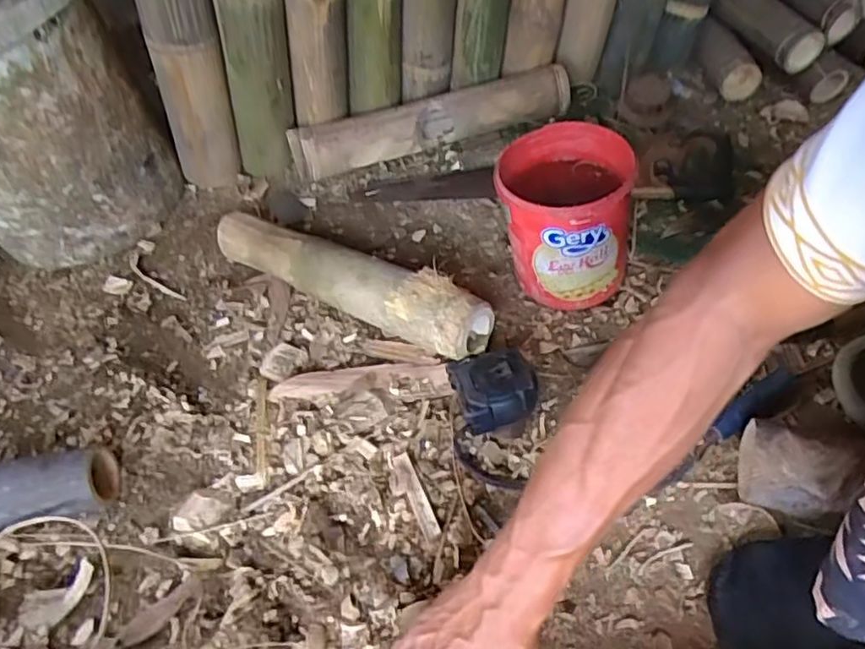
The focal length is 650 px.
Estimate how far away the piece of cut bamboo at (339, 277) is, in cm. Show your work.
Opposite edges: (216, 226), (490, 334)
Actual size ≈ 34.2 cm
Size in pixels = √((490 − 216)² + (334 − 226)²) = 295 px
Distance from the camera = focal length × actual size ÷ size in pixels = 650 × 34.2 ÷ 295 = 75.4 cm
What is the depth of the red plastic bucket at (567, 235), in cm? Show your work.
Opposite edges: (565, 121), (565, 311)
Actual size ≈ 21.3 cm
Size in pixels = 311 − 121 = 190 px
Distance from the camera = focal length × actual size ÷ size in pixels = 650 × 21.3 ÷ 190 = 72.9 cm
